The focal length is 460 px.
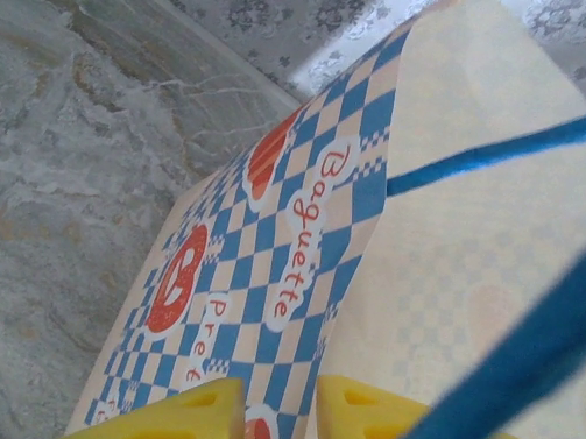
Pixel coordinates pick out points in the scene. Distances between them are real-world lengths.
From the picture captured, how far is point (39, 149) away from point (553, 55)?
40.7 cm

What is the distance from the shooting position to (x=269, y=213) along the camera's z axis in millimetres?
159

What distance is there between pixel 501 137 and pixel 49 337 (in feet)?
0.967

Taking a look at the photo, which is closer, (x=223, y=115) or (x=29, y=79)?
(x=29, y=79)

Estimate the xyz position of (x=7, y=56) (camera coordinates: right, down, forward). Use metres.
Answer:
(-0.208, -0.119, 0.322)

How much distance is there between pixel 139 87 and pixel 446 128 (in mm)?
267

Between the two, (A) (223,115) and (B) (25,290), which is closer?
(B) (25,290)

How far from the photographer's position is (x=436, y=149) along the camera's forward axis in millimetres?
226

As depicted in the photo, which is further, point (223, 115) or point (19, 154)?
point (223, 115)

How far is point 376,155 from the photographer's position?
12.2 centimetres

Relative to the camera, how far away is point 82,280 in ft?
1.041

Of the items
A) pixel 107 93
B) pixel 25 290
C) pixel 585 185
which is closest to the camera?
pixel 585 185

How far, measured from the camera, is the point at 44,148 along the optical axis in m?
0.323

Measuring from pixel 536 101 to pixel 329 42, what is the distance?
0.274 metres

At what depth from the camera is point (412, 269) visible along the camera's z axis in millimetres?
341

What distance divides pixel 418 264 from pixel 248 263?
0.212m

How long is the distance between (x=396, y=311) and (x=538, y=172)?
15.5 cm

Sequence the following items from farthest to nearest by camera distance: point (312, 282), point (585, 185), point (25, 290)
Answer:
point (25, 290) > point (585, 185) > point (312, 282)

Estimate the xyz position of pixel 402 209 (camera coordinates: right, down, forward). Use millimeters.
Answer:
(68, -6, 289)

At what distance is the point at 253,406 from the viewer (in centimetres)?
11.8

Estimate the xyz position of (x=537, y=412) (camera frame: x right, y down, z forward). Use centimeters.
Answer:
(13.2, 10.5, 24.9)

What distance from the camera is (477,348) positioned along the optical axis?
28.8 centimetres

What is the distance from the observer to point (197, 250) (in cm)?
19.6
